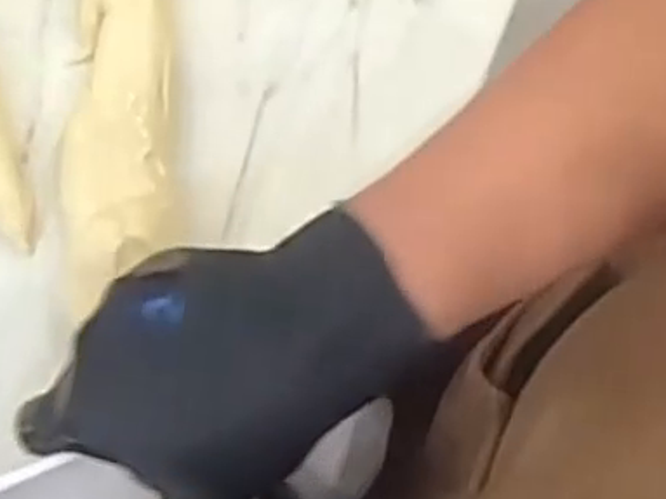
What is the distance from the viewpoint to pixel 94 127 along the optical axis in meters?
0.516

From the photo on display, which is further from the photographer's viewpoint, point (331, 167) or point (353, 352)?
point (331, 167)

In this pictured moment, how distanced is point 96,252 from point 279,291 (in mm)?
145

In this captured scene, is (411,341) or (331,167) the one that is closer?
(411,341)

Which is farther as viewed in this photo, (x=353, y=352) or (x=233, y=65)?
(x=233, y=65)

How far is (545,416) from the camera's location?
38.3 cm

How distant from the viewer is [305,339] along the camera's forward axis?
1.158 ft

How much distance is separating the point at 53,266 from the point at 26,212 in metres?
0.029

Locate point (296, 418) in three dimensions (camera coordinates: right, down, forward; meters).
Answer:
(-0.012, 0.055, 0.347)

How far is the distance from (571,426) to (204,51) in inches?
11.33

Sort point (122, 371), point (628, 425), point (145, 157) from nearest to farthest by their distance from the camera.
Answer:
point (628, 425), point (122, 371), point (145, 157)

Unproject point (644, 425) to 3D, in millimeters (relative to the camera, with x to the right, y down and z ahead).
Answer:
(87, 49, 305)

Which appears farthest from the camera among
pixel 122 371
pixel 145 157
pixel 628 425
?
pixel 145 157

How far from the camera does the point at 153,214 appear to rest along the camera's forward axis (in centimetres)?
48.4

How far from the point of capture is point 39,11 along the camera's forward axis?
558mm

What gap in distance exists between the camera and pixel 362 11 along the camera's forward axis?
579 millimetres

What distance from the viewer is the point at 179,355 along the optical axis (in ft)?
1.190

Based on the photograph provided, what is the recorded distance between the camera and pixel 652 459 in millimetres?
290

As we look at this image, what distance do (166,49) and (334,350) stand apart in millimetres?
247

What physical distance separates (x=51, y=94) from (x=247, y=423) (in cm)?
26.7

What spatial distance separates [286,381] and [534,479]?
91 mm

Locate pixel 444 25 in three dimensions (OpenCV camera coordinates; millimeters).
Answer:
(61, -124, 584)

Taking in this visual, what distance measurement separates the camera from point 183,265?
38.0 centimetres
